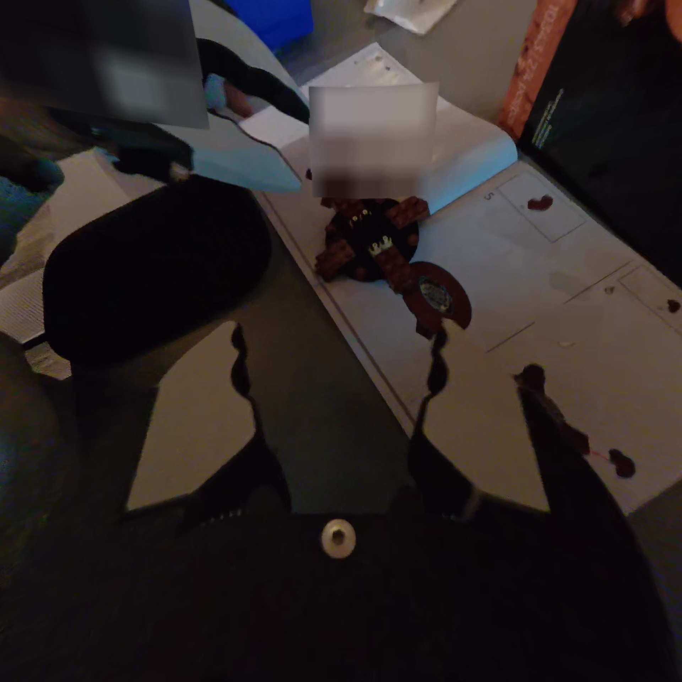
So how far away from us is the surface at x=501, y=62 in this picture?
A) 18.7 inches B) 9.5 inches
B) 9.5 inches

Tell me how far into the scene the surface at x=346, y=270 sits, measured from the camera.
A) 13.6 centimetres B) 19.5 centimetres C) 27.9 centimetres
B) 19.5 centimetres

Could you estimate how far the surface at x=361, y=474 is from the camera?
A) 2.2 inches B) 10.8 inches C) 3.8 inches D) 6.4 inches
D) 6.4 inches

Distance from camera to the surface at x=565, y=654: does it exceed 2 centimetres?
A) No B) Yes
B) Yes

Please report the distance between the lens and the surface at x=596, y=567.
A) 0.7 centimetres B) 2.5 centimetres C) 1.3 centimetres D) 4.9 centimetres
D) 4.9 centimetres

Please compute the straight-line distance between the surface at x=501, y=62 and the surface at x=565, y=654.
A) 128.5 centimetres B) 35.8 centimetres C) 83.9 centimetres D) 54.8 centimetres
B) 35.8 centimetres

